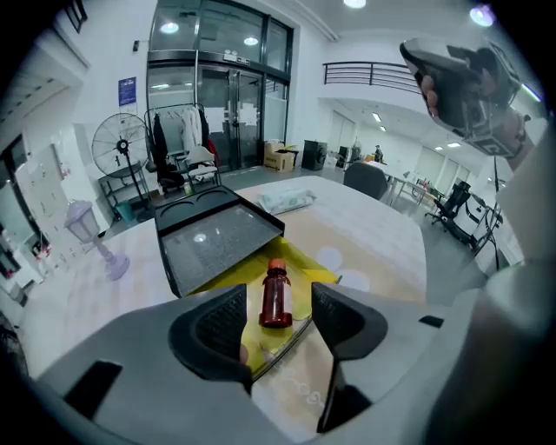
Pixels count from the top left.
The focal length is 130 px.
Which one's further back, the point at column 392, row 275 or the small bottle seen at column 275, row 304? The point at column 392, row 275
